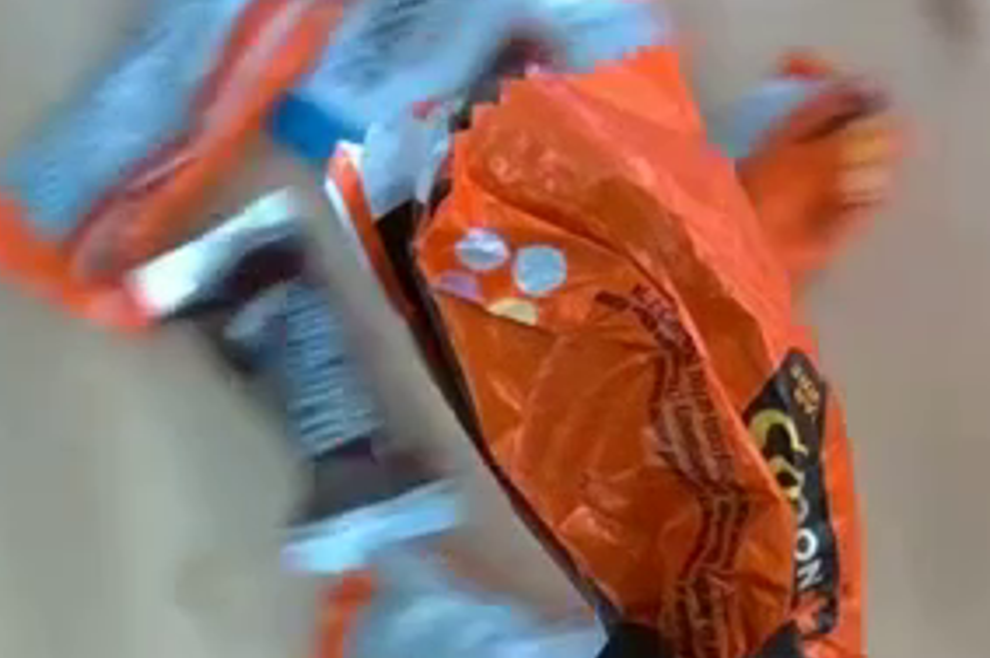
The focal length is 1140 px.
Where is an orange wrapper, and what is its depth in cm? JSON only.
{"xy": [617, 337], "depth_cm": 10.0}
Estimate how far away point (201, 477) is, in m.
0.227
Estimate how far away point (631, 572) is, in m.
0.102
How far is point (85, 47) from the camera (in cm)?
22.1
